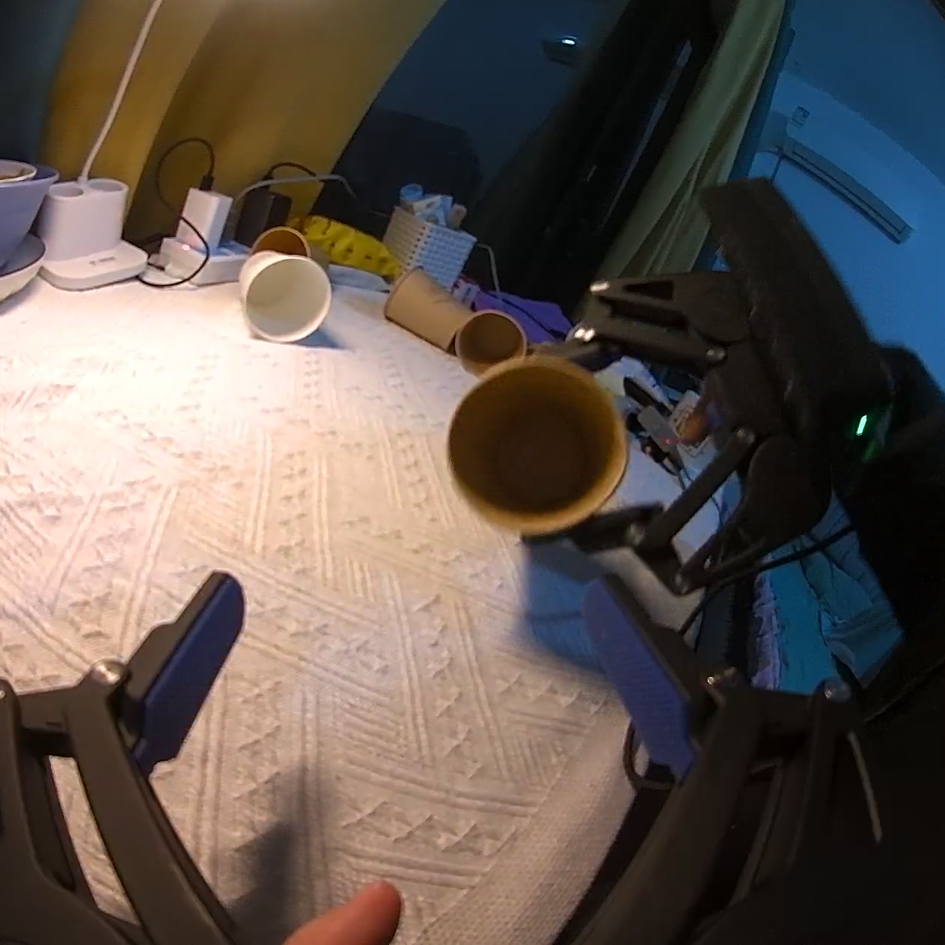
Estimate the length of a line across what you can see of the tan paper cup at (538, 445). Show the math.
Actual size ≈ 7.3 cm
Opposite edges: (478, 511), (596, 382)
Apparent size = sqrt((596 - 478)^2 + (511 - 382)^2) = 175 px
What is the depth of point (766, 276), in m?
0.088
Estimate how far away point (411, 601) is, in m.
0.200
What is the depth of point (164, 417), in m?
0.221
